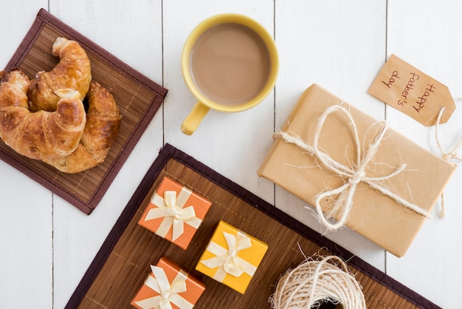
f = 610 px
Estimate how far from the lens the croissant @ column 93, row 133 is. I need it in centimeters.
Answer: Roughly 59.1 cm
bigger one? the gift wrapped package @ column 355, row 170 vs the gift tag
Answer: The gift wrapped package
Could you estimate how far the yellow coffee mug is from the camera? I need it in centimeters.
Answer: Roughly 56.1 cm
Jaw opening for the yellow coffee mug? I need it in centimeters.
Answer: Roughly 9.0 cm
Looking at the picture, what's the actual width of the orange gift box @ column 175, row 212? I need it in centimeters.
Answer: Roughly 6.2 cm
